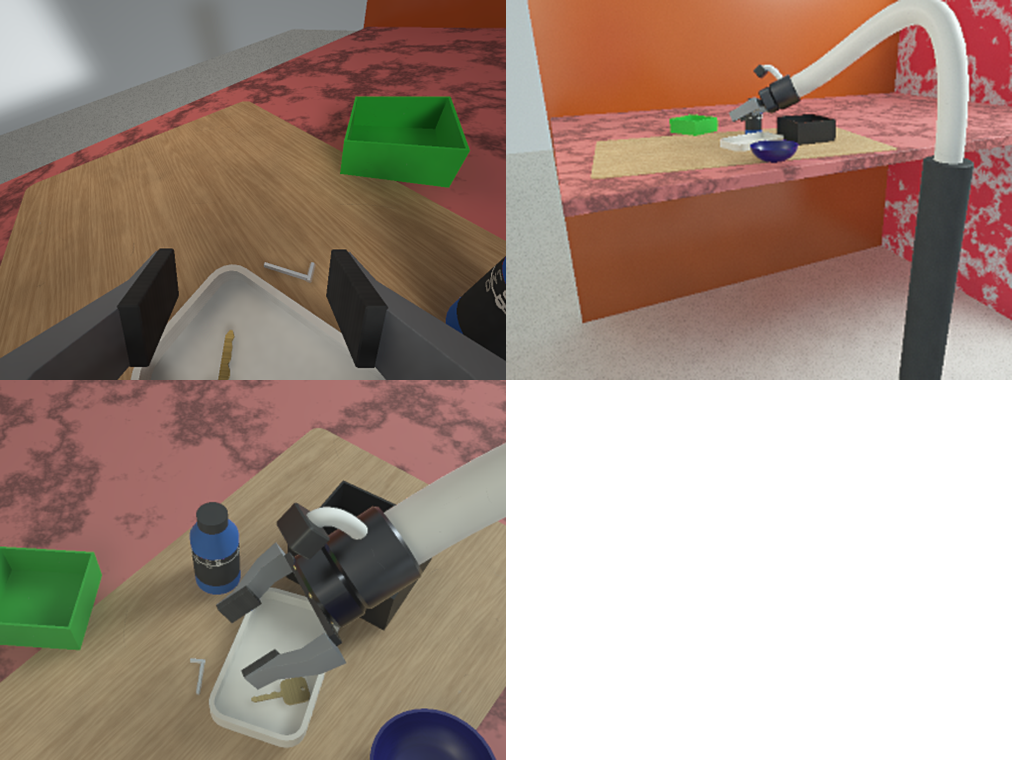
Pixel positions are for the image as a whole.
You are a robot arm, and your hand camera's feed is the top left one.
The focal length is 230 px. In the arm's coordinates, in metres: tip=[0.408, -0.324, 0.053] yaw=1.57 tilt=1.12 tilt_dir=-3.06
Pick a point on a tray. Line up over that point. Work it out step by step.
Tray: pixel (404, 129)
Going straight down, the gripper lands at: (268, 320)
Gap right in the picture: about 0.172 m
Gap up in the picture: about 0.201 m
Picture right, in the arm's axes = (cos(yaw), sin(yaw)) = (cos(1.57), sin(1.57)) = (0.001, 1.000)
Picture up, in the arm's axes = (-sin(yaw), cos(yaw)) = (-1.000, 0.001)
Move = gap right * picture right + gap up * picture up = 0.172 * (0.001, 1.000) + 0.201 * (-1.000, 0.001) = (-0.201, 0.172) m
Target = tip + move = (0.408, -0.324) + (-0.201, 0.172) = (0.207, -0.152) m
Length of the move = sqrt((-0.201)^2 + 0.172^2) = 0.265 m
Already lined up (within 0.02 m)? 0.265 >= 0.02, so no
